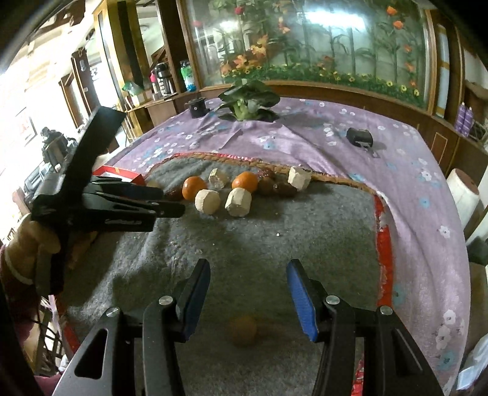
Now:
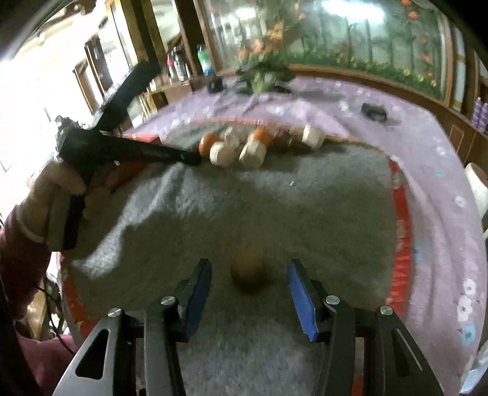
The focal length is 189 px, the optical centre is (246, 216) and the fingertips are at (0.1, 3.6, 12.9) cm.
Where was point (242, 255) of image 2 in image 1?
[235, 315]
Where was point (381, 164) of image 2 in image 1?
[366, 206]
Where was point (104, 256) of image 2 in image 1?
[100, 304]
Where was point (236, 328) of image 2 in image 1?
[234, 376]
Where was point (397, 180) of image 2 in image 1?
[382, 221]
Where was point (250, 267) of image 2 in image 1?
[242, 327]
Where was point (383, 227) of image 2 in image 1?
[368, 276]
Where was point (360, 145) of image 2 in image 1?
[346, 184]
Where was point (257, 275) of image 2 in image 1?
[250, 334]
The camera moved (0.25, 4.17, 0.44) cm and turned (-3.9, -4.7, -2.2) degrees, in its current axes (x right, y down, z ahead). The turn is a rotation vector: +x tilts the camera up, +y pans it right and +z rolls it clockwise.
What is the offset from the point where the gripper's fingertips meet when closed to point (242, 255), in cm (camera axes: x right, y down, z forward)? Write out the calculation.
Match in image 1: (235, 315)
Lens distortion: too large to triangulate
Depth ≈ 13.4 cm
Right of the camera = (x - centre x) · depth / focal length = (242 - 246) · 13.4 / 189 = -0.3 cm
Down from the camera = (y - centre y) · depth / focal length = (255 - 216) · 13.4 / 189 = 2.8 cm
Offset = (right, down, depth) - fingertips = (-0.3, 2.8, 13.4) - (0.1, 3.6, 12.9) = (-0.4, -0.8, 0.5) cm
Would closing now pinch that exact spot? maybe
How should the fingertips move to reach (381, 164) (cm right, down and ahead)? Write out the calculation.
Match in image 1: (366, 206)
Lens distortion: too large to triangulate
Depth ≈ 17.5 cm
Right of the camera ≈ 16.0 cm
Down from the camera ≈ -6.2 cm
Offset = (right, down, depth) - fingertips = (16.0, -6.2, 17.5) - (0.1, 3.6, 12.9) = (15.9, -9.8, 4.6) cm
Would closing now pinch that exact spot? no
